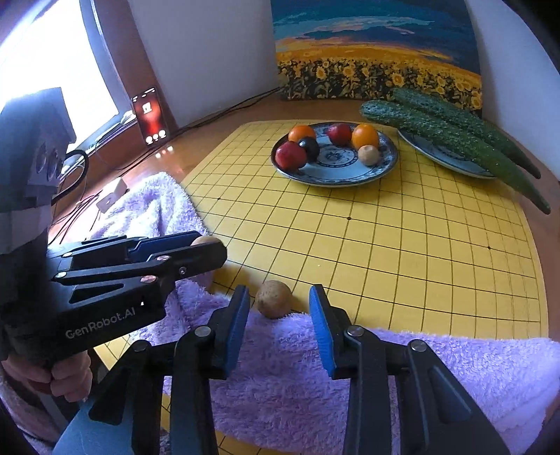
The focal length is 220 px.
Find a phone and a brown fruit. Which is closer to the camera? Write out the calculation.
Phone: at (146, 105), depth ~ 39.7 cm
Brown fruit: at (273, 299), depth ~ 12.5 cm
Depths: 12.5 < 39.7
Closer to the camera: brown fruit
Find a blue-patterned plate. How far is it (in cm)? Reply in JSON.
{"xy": [337, 166], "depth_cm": 22.1}
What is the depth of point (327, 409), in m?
0.08
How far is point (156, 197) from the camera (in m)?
0.25
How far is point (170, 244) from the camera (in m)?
0.14
